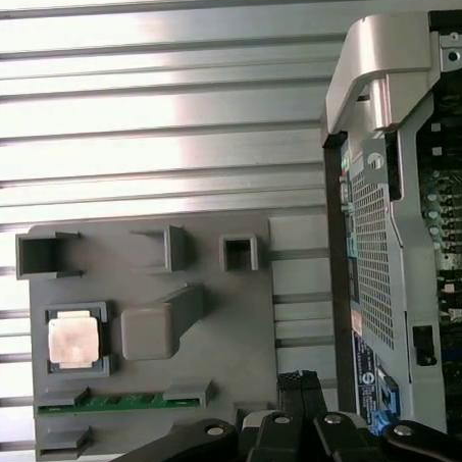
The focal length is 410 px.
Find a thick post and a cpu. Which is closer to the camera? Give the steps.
Thick post: pixel (159, 326), depth ≈ 22.3 cm
Cpu: pixel (74, 342), depth ≈ 34.5 cm
Depths: 22.3 < 34.5
Closer: thick post
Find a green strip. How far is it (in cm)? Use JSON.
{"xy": [118, 401], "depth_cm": 34.4}
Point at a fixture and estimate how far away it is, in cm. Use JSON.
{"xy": [225, 330], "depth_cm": 36.2}
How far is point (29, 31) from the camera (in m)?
0.38
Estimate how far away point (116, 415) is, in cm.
35.9
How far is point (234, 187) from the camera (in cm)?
37.2
